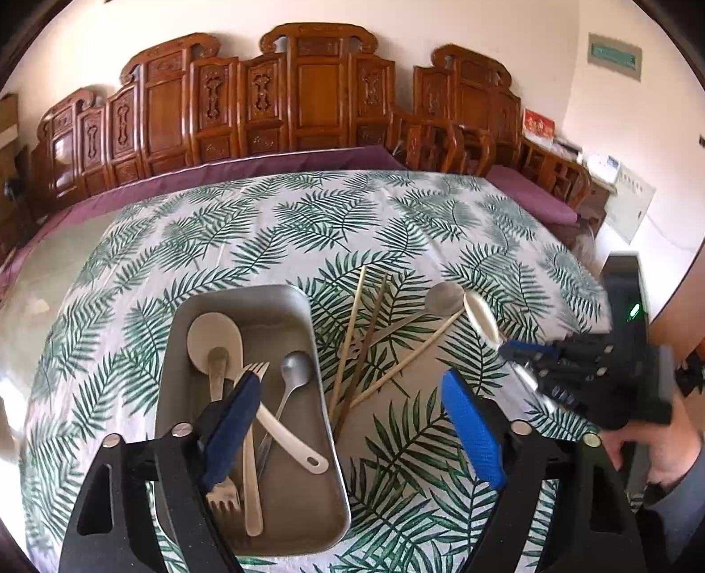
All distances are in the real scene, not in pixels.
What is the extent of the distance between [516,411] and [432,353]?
0.107m

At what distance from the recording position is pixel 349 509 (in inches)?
4.44

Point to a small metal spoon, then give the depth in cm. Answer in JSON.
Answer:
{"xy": [295, 370], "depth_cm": 22.6}

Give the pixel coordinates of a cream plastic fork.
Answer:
(250, 444)

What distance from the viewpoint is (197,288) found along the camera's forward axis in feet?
0.980

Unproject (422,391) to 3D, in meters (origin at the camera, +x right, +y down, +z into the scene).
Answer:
(0.063, 0.093, 0.227)

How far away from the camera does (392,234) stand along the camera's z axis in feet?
1.342

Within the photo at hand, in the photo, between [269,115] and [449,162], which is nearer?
[449,162]

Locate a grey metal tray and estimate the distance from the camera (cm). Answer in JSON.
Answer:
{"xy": [262, 301], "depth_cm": 23.7}

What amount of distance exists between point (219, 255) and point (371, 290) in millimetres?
214

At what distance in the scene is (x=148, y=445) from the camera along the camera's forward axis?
5.8 cm

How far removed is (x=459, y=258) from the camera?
38.0cm

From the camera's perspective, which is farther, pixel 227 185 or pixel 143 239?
pixel 227 185

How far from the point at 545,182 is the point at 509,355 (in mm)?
1370

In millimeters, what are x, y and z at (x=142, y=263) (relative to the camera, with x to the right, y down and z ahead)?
(-320, -40, 329)

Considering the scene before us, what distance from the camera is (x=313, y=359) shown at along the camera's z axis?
238 mm

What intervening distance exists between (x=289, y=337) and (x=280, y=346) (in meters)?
0.013

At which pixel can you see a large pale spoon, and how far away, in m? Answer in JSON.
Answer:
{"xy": [213, 336], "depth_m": 0.221}

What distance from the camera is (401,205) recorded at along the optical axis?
48.2cm

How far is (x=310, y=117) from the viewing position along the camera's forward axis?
102.8 centimetres

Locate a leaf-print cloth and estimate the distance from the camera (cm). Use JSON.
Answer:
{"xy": [262, 229], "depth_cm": 39.8}

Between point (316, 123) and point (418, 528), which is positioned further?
point (316, 123)
